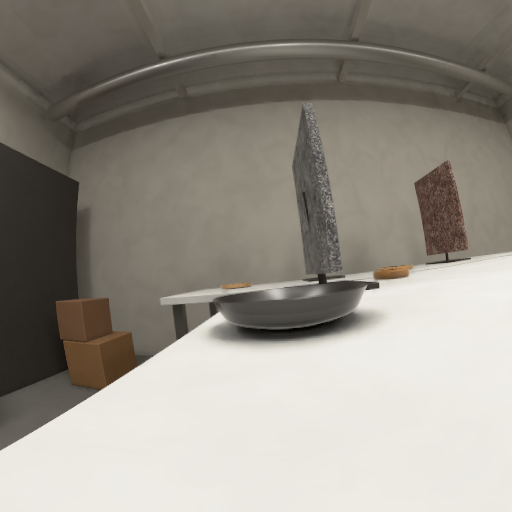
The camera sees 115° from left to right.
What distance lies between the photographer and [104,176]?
299.3 cm

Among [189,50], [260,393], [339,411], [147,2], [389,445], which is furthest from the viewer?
[189,50]

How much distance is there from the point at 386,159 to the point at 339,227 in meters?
1.142

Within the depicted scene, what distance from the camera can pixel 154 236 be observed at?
287.1 centimetres

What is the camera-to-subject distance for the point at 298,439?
0.287 feet

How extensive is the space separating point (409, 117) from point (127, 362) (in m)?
4.554

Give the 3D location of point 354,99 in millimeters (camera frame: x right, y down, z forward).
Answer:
(1348, -2141, 2857)

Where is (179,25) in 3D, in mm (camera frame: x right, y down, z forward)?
(-840, -2532, 1900)

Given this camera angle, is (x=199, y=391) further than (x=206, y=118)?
No

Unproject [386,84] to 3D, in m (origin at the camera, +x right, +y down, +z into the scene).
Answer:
(1.944, -2.555, 2.851)

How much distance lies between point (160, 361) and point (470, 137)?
4.715 meters

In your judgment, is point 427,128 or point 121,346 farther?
point 427,128

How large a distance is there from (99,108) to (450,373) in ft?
14.753

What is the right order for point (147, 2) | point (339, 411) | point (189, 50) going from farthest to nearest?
point (189, 50) → point (147, 2) → point (339, 411)

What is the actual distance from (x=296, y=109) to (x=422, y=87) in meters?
2.268

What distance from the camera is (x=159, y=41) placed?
189.0cm

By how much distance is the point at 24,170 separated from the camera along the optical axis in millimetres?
1663

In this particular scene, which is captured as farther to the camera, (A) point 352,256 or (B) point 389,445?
(A) point 352,256

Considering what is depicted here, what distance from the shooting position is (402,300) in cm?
39.7

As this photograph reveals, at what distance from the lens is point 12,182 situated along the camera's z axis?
4.995 ft

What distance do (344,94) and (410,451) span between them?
380.3 cm

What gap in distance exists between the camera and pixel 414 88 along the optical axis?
9.259 feet

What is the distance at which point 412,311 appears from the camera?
11.67 inches
